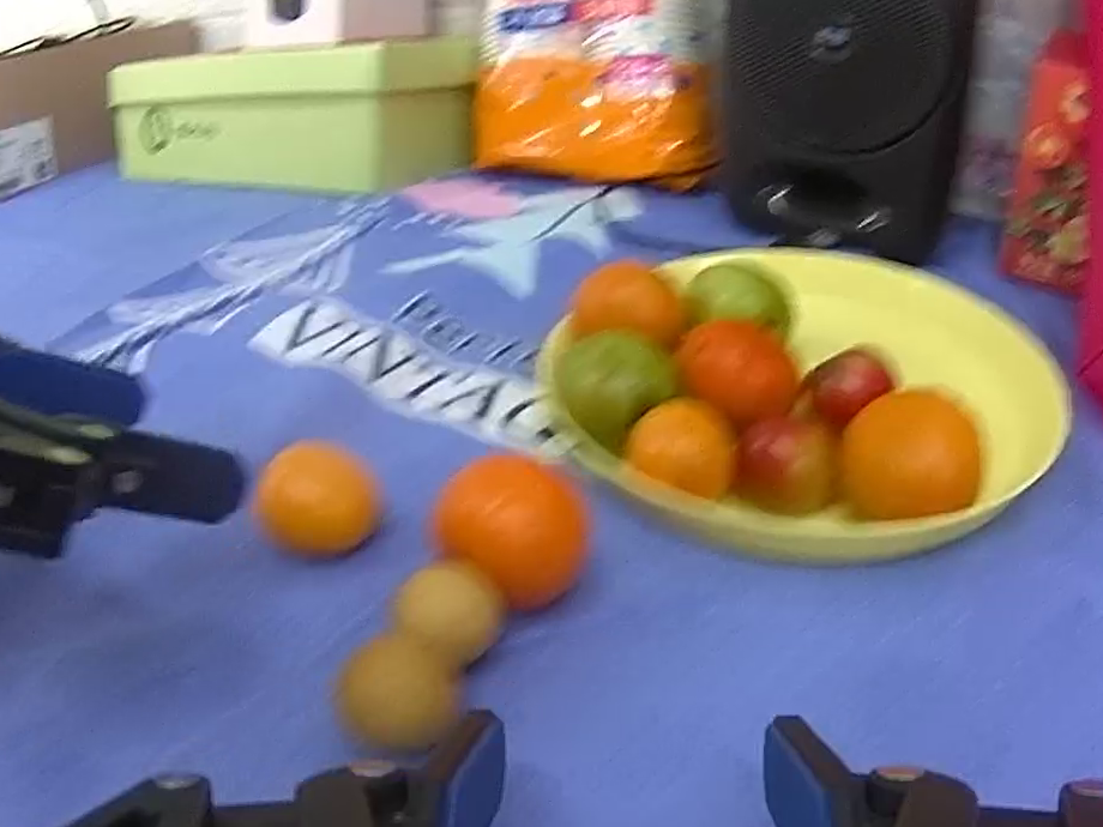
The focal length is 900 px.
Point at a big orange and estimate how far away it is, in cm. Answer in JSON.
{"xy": [510, 517], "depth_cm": 21.0}
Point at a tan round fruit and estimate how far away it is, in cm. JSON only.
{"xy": [450, 603], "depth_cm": 19.8}
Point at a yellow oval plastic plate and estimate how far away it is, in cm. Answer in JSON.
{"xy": [942, 338], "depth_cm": 34.1}
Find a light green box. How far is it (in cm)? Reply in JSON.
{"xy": [350, 116], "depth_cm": 46.6}
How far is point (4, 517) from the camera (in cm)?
13.7
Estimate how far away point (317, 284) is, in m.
0.39
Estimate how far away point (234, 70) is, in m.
0.49
